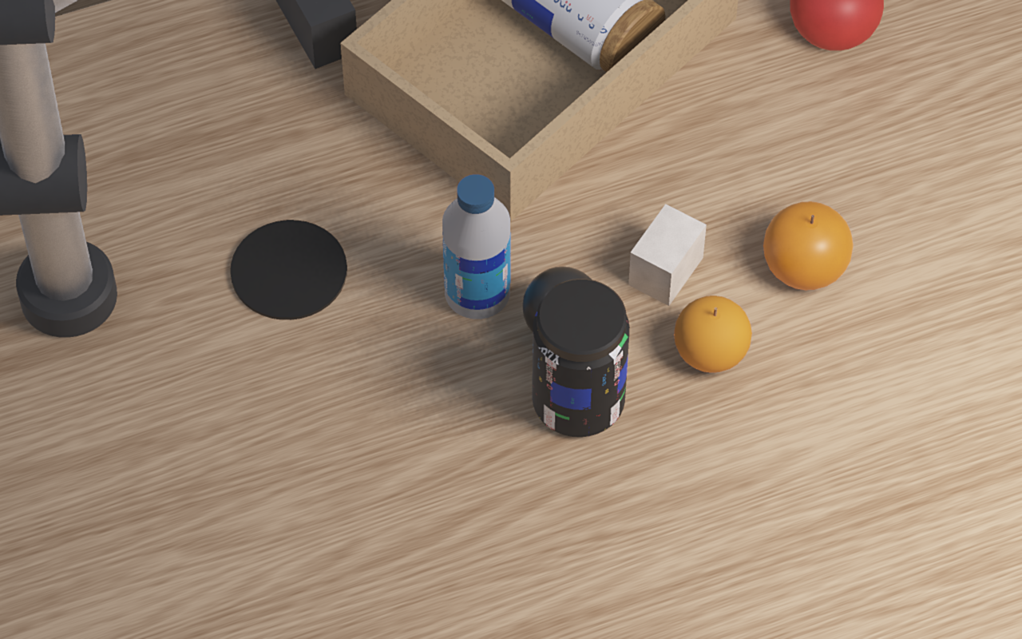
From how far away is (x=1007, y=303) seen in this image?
8.160ft

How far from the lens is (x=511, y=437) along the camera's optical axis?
7.935 feet

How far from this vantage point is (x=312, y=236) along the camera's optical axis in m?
2.52

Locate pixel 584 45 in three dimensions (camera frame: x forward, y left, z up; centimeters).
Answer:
(256.7, -6.4, 23.9)

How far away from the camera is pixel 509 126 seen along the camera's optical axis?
2581 millimetres

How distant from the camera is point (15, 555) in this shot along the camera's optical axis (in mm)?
2361

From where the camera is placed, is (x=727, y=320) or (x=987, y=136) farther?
(x=987, y=136)

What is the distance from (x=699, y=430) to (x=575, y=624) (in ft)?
0.68

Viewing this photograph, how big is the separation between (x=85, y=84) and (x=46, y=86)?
1.239 ft

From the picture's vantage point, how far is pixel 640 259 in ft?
8.05

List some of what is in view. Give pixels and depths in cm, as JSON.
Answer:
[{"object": "coaster", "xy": [288, 269], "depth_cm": 250.1}, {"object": "bottle", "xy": [477, 250], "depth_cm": 238.9}]

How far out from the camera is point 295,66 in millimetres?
2620

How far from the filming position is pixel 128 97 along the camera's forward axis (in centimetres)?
260.2

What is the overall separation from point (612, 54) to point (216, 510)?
53.4cm

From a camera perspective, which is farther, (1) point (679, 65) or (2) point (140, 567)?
(1) point (679, 65)

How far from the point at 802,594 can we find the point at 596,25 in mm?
543

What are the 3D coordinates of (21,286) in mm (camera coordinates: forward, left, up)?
(2455, 410, 28)
